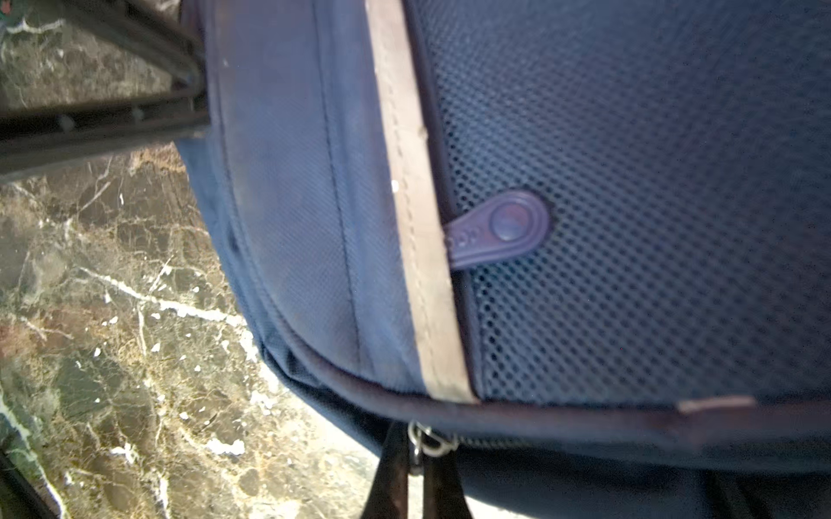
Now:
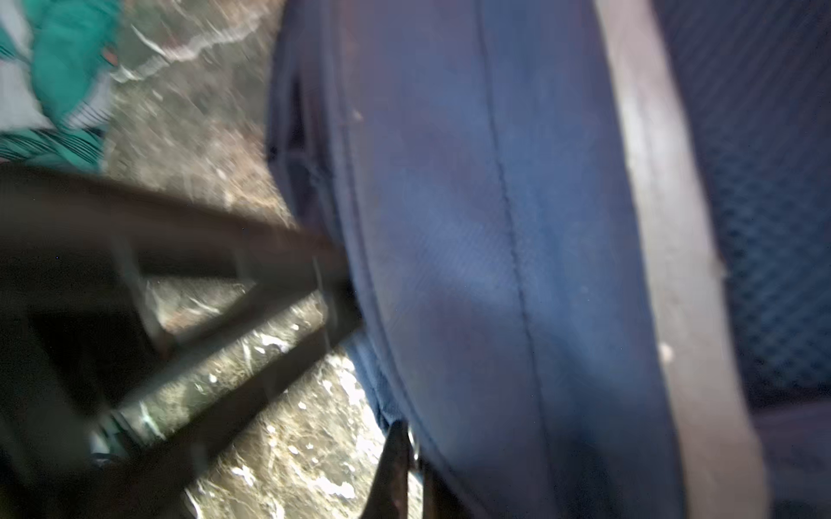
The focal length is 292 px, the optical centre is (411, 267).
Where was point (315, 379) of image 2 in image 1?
[214, 341]
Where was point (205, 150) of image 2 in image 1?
hidden
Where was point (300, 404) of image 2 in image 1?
[196, 367]
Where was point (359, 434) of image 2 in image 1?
[254, 388]
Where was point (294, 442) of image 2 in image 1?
[185, 407]
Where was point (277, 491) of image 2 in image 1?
[162, 463]
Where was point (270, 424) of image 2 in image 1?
[161, 393]
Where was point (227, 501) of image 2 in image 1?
[101, 487]
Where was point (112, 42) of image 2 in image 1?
out of view
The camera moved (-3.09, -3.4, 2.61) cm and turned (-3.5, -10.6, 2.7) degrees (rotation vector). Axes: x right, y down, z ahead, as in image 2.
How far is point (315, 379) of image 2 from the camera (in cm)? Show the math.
In image 1: (214, 341)
Lens distortion: small
With the camera's turn undone = (214, 341) rotated by (3.5, 10.6, -2.7) degrees = (289, 323)
Shift in y = 323 - 379 = -56 px
Pixels from centre = 323 - 267 = 56 px
Depth = (focal length * move down - pixels from centre * move ahead) / shift = (292 * (-3.4) - 56 * 2.61) / (-56) = (-992.8 - 146.16) / (-56) = -1138.96 / (-56) = 20.3 cm
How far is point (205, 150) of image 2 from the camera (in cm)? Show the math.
In image 1: hidden, so can't triangulate
Depth ~ 27.4 cm
